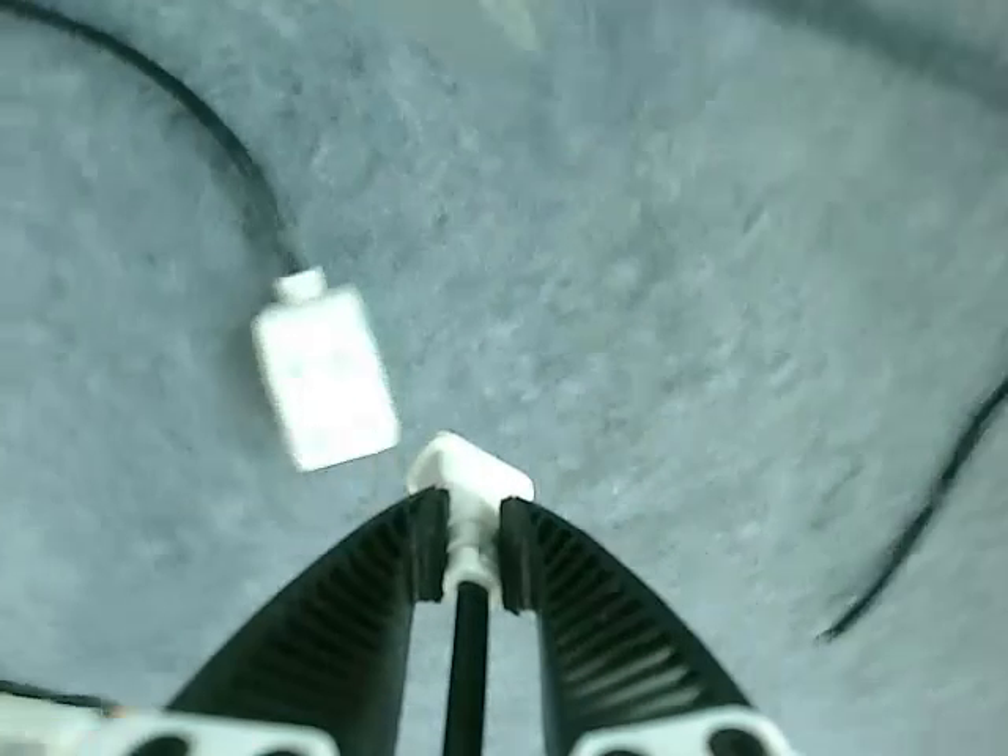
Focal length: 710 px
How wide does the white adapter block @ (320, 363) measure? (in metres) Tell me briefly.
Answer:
Just about 0.032m.
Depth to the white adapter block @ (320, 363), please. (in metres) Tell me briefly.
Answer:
I'd estimate 0.203m.
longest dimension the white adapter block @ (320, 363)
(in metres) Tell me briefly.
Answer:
0.056m, roughly.
